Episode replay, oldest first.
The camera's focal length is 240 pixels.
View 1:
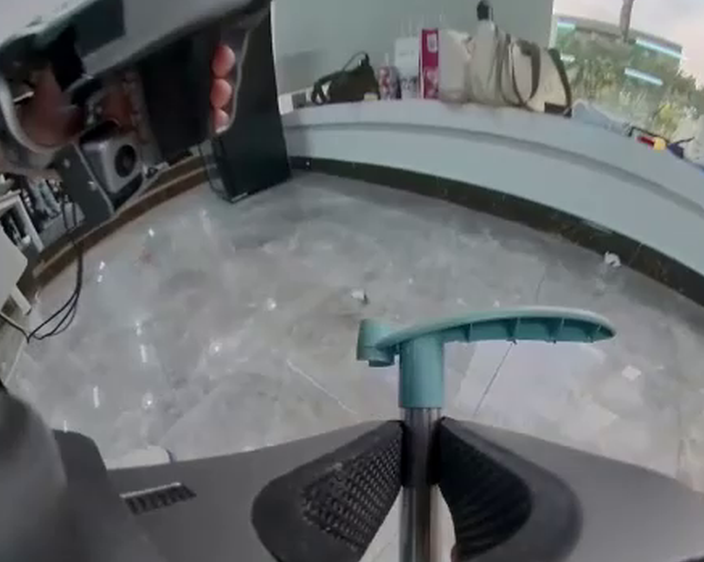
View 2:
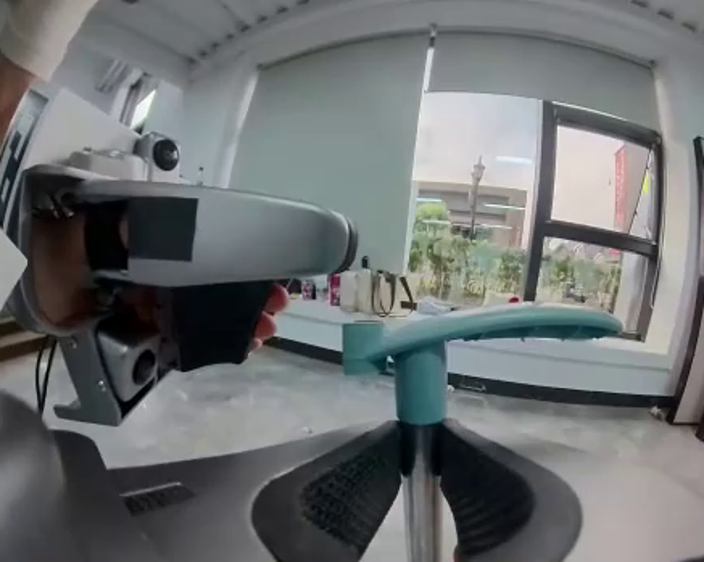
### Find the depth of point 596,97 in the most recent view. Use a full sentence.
Measured from the camera, point 596,97 in the most recent view is 0.955m away.

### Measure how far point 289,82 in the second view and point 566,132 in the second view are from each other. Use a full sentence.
Point 289,82 in the second view and point 566,132 in the second view are 2.367m apart.

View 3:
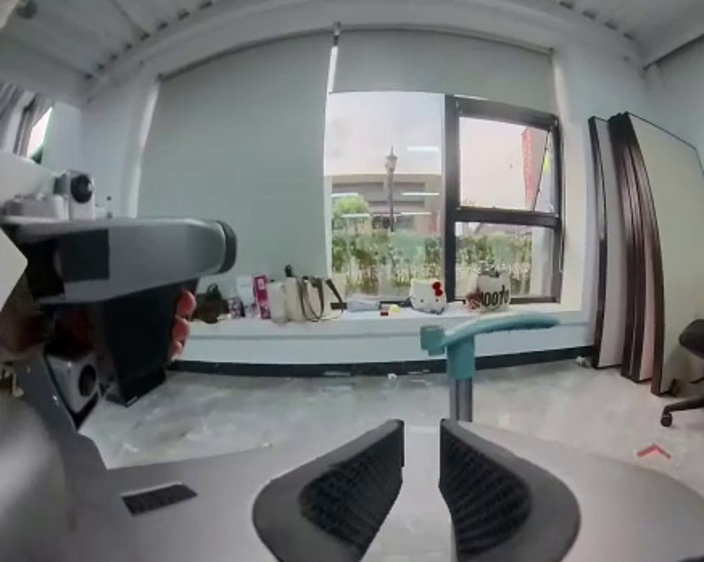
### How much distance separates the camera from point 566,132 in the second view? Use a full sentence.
Looking through the camera, point 566,132 in the second view is about 1.163m away.

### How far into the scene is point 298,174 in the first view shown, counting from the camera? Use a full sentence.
Relative to the camera, point 298,174 in the first view shown sits at a depth of 1.524m.

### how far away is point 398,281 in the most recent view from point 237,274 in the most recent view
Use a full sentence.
Taking depth into account, point 237,274 in the most recent view and point 398,281 in the most recent view are 1.201m apart.

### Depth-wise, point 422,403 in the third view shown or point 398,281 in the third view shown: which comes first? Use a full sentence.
Of point 422,403 in the third view shown and point 398,281 in the third view shown, the one in front from the camera's view is point 422,403 in the third view shown.

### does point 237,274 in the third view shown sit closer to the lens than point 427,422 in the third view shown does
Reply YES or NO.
NO

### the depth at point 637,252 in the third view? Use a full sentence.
Point 637,252 in the third view appears at a camera distance of 0.871m.

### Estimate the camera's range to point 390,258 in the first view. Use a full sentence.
Point 390,258 in the first view has a depth from the camera of 0.677m.

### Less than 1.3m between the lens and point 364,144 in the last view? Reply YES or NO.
NO

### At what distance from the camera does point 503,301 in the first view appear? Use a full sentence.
From where the picture was taken, point 503,301 in the first view is about 0.482m away.

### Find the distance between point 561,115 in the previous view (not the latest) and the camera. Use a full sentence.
The camera is separated from point 561,115 in the previous view (not the latest) by 1.127m.

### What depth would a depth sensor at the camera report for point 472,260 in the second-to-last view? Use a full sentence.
Point 472,260 in the second-to-last view sits 1.526m from the camera.

